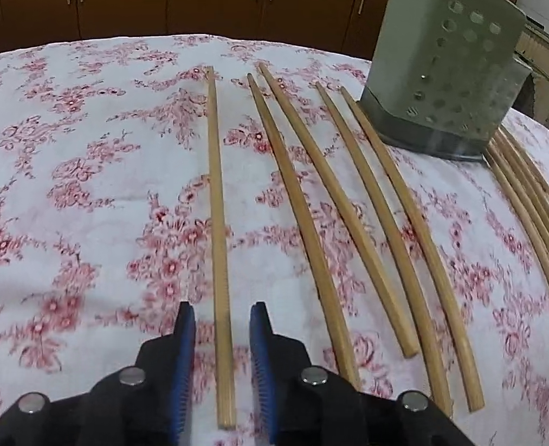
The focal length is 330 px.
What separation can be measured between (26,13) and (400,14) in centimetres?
151.4

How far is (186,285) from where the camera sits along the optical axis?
13.5 centimetres

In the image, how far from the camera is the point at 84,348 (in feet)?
0.351

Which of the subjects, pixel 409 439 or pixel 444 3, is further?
pixel 444 3

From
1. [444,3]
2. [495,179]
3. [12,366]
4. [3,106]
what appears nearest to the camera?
[12,366]

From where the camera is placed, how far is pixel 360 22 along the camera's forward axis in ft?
4.058

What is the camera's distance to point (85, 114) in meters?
0.201

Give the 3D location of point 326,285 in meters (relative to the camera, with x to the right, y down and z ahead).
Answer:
(0.024, 0.028, 0.148)

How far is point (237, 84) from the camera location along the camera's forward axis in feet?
0.847

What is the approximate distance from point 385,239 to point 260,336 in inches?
4.07

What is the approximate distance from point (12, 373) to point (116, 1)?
4.626ft

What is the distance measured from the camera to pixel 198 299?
13.3 centimetres

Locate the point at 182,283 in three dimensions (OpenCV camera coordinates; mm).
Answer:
(-39, 26, 136)

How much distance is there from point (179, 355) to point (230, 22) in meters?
1.401

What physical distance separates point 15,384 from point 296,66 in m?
0.332

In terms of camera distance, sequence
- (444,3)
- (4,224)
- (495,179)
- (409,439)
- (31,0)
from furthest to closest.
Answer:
(31,0) > (495,179) > (444,3) > (4,224) > (409,439)

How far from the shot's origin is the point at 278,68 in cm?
29.4

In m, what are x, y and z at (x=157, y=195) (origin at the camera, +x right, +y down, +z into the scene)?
(-0.060, -0.015, 0.165)

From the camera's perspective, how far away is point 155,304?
12.7 centimetres

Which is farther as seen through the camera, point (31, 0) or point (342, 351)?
point (31, 0)

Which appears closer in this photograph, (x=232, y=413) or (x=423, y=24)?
(x=232, y=413)

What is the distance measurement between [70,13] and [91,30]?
0.419 feet

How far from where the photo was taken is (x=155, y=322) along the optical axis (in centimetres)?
12.2
